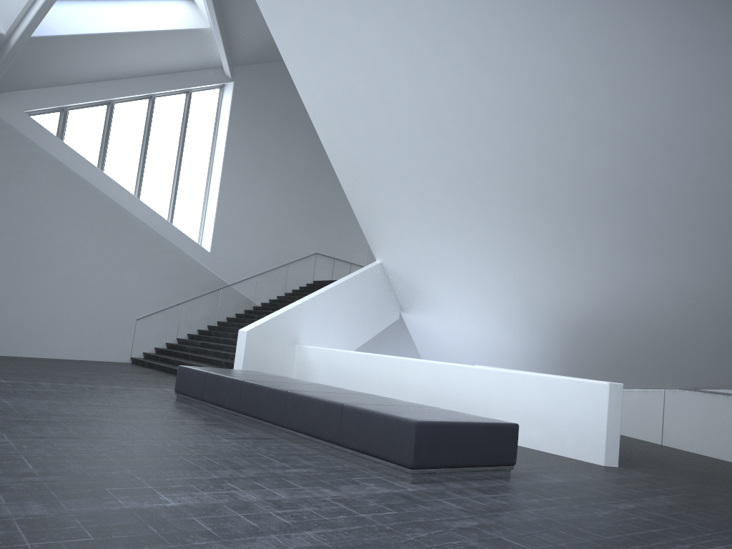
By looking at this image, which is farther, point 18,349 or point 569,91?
point 18,349

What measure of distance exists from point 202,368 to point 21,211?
8.93 metres

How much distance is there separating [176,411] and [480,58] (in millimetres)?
6838

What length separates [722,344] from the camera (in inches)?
394

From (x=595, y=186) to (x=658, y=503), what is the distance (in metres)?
5.05

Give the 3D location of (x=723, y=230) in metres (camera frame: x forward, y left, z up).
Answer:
(8.45, -4.76, 0.59)

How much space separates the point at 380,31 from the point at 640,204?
204 inches

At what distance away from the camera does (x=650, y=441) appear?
12297 mm

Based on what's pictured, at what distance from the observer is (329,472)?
590 cm

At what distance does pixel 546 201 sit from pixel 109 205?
12.5 m

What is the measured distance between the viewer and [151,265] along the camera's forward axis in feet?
62.2

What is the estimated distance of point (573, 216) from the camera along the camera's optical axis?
10548 mm

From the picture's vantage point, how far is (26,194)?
16000 millimetres

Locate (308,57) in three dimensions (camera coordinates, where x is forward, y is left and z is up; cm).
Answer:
(1334, 121, 457)

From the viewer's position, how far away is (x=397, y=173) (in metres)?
14.0

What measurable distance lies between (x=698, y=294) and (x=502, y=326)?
6119 millimetres

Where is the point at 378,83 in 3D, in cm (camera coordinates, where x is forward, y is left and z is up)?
(1207, -24, 364)

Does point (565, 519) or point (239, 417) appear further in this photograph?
point (239, 417)

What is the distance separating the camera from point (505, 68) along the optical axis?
9.34 metres

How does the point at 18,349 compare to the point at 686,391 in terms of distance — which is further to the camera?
the point at 18,349

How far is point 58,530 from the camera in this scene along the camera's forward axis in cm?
349

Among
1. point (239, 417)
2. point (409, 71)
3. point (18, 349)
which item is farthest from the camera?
point (18, 349)

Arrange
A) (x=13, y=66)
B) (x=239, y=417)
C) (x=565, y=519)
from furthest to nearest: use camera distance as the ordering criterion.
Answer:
(x=13, y=66) > (x=239, y=417) > (x=565, y=519)
